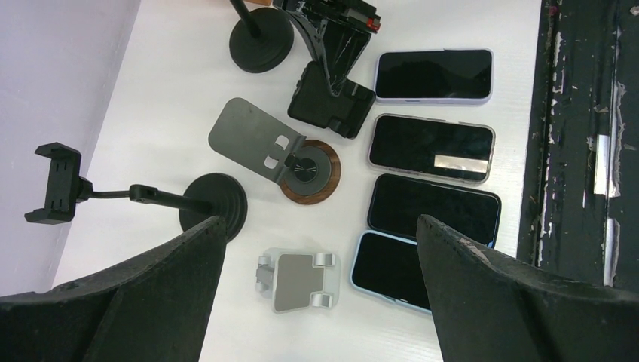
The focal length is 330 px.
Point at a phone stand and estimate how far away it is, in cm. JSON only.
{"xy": [252, 139], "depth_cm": 38.0}
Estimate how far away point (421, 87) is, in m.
0.433
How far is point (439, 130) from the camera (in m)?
0.415
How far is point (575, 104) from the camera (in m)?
0.384
